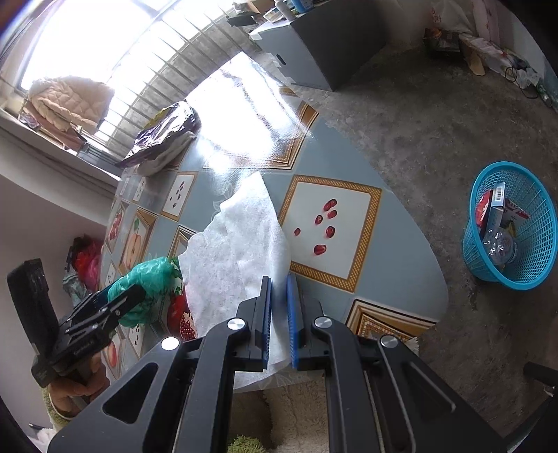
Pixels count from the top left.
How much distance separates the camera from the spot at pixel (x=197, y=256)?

20 cm

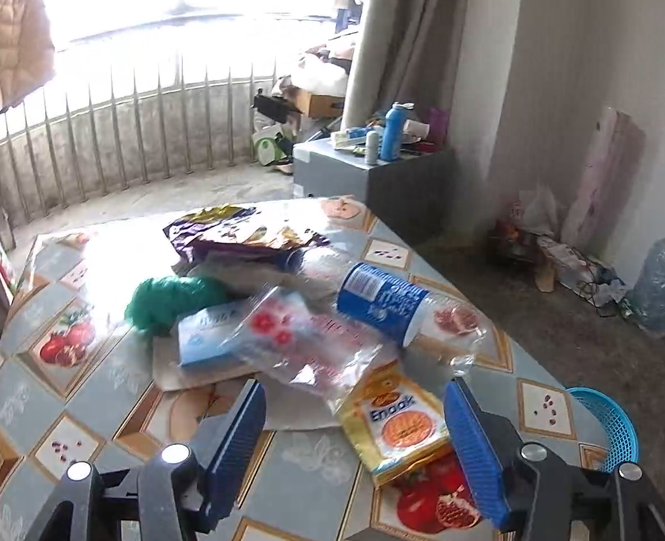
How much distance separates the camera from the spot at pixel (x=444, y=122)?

128 cm

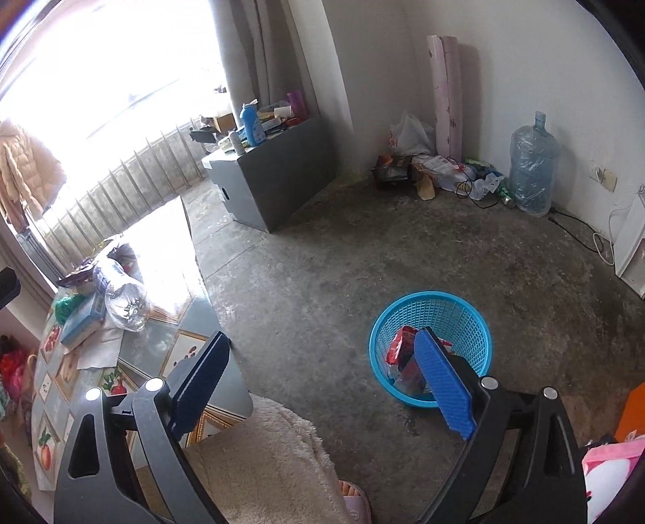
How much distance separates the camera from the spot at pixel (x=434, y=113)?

119 cm

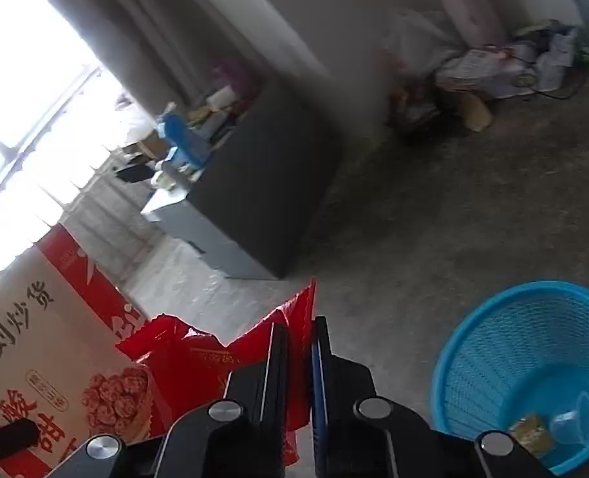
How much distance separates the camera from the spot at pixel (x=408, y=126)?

115 cm

